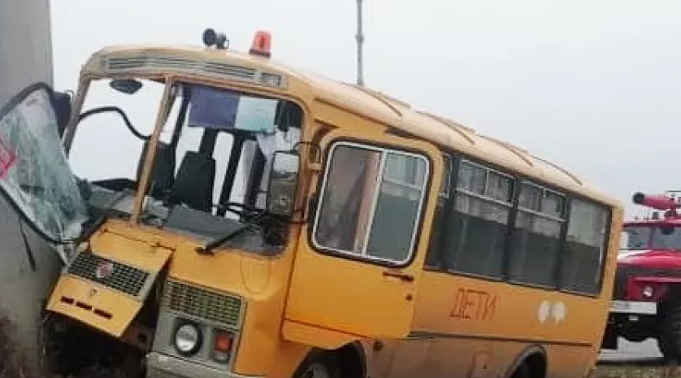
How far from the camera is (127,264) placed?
7.91 meters

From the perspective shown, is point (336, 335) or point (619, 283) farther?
point (619, 283)

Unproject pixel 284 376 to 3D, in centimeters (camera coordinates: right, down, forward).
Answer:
(-37, 122, 783)

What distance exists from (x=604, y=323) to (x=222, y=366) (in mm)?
6961

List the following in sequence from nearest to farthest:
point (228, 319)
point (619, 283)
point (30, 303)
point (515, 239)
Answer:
point (228, 319) → point (30, 303) → point (515, 239) → point (619, 283)

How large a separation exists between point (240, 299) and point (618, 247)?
690cm

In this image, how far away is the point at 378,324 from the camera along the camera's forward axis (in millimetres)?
7915

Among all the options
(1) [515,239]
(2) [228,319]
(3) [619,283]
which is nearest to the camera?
(2) [228,319]

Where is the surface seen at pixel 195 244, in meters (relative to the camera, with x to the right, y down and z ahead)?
(-0.95, 0.36, 7.88)

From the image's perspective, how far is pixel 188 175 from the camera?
8.49 metres

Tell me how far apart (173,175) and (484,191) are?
2971mm

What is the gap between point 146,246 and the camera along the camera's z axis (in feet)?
26.1

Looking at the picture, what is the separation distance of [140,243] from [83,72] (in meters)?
1.66

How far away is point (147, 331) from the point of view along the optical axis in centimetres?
800

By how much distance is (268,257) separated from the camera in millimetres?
7743

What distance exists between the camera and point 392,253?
802 centimetres

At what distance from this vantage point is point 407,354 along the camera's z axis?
9237 mm

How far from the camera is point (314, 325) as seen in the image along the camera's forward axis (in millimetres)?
7768

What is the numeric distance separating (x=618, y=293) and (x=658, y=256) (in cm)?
102

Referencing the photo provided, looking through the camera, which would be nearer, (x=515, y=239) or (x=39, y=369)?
(x=39, y=369)

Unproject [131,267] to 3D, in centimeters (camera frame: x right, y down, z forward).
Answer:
(-138, 51, 788)

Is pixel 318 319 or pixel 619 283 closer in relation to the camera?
pixel 318 319

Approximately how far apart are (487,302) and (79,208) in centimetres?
370
